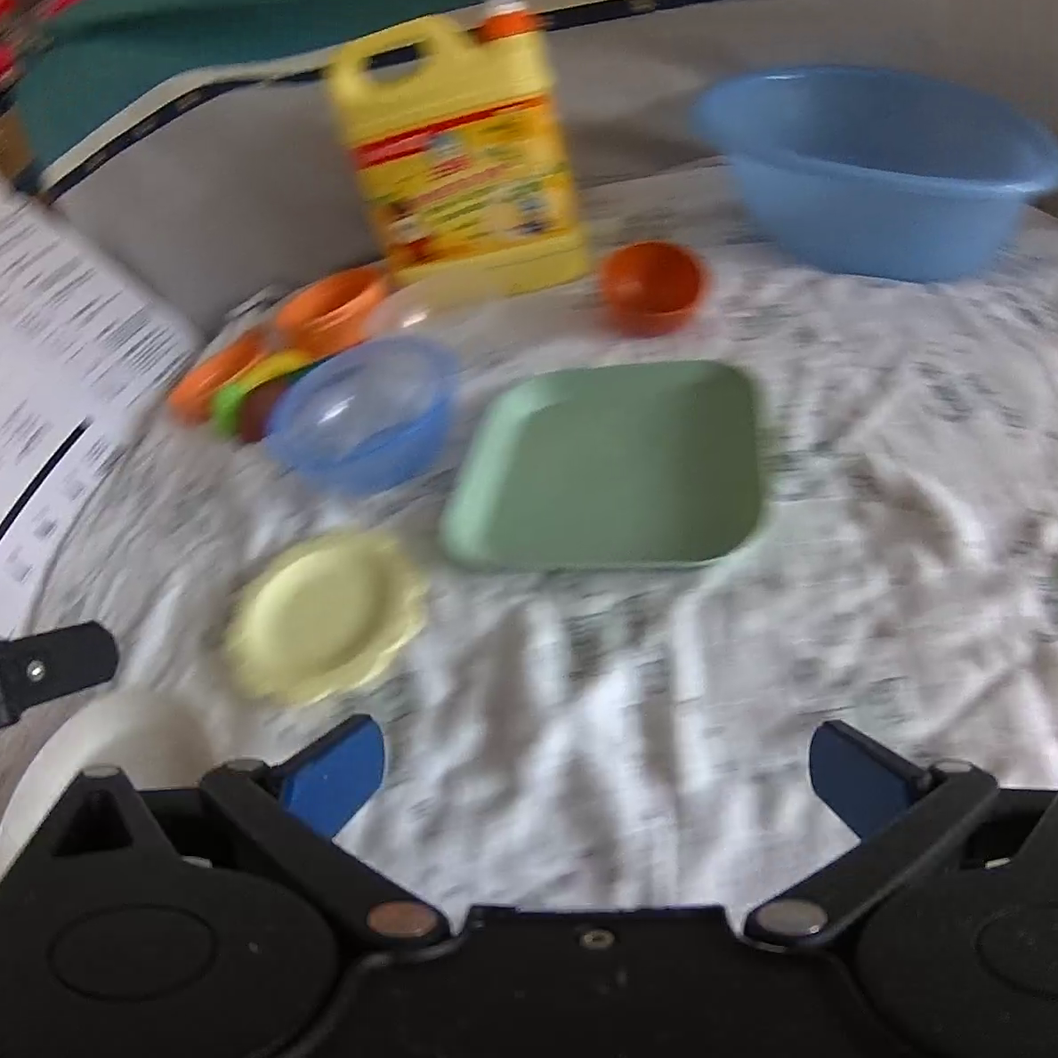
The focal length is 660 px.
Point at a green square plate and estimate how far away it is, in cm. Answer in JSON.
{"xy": [615, 468], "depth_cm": 31.5}
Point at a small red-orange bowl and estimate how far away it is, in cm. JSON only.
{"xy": [652, 286], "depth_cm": 38.4}
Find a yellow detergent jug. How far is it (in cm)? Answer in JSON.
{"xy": [472, 157], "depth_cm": 37.9}
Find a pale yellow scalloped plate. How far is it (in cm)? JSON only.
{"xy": [326, 615], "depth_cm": 29.3}
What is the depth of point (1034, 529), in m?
0.236
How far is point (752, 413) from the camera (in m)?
0.310
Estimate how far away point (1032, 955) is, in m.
0.042
